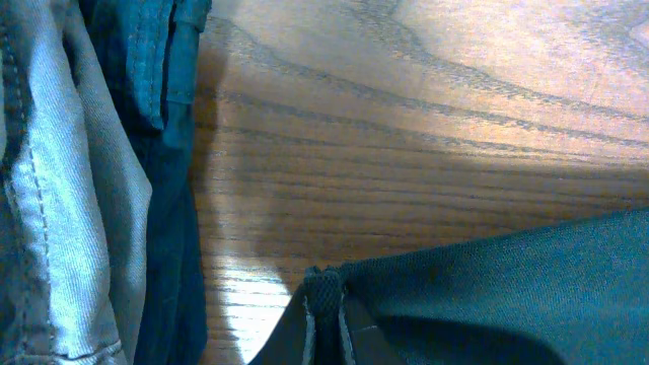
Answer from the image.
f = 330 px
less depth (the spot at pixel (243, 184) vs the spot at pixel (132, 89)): spot at pixel (132, 89)
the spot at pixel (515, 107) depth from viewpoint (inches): 5.9
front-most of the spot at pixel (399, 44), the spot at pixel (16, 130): spot at pixel (16, 130)
